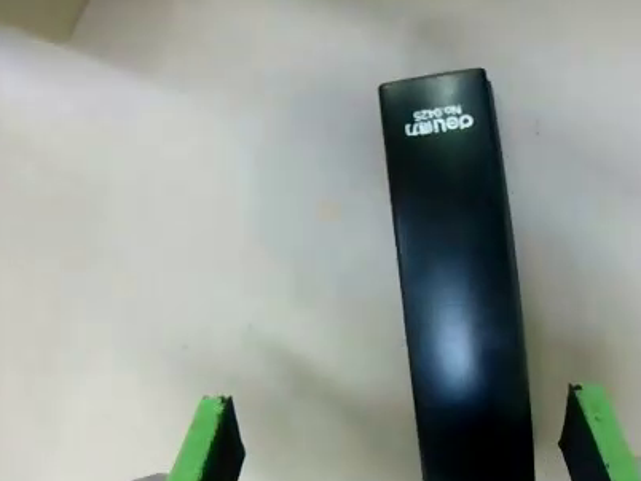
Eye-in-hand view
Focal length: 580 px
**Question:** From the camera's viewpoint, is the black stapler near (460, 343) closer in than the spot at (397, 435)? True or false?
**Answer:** True

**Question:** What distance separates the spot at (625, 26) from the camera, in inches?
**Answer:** About 6.0 in.

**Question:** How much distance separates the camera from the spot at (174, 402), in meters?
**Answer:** Roughly 0.202 m from the viewpoint.

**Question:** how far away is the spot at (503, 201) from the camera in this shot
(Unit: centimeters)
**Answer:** The depth is 13.0 cm.

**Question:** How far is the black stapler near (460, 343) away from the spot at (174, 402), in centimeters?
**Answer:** Roughly 11.8 cm in a straight line.

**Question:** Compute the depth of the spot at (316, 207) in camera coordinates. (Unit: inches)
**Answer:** That's 7.2 in.

